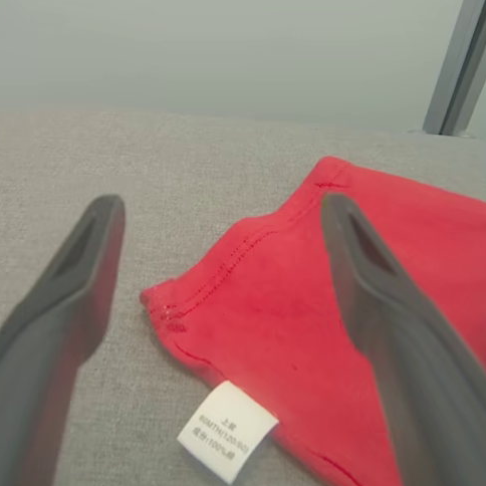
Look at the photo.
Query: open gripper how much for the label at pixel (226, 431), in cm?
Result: 2.5 cm.
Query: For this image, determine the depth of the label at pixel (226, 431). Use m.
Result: 0.179 m.
